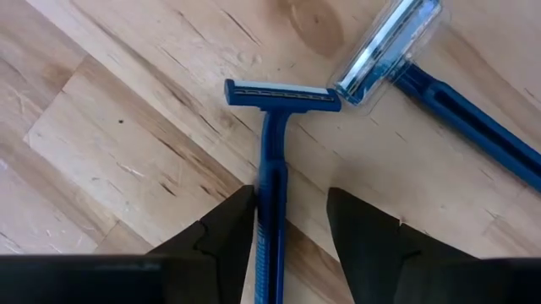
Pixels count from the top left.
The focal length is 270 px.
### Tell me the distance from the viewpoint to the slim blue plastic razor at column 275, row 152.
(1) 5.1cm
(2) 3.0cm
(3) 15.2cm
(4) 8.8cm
(4)

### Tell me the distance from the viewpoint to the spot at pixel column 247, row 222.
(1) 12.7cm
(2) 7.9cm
(2)

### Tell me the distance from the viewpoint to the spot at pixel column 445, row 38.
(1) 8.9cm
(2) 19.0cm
(1)

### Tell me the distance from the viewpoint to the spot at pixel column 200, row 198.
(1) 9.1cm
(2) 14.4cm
(1)

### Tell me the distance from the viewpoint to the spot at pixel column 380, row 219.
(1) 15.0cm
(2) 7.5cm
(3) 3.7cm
(2)

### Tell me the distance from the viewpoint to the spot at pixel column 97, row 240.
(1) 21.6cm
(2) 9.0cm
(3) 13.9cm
(2)

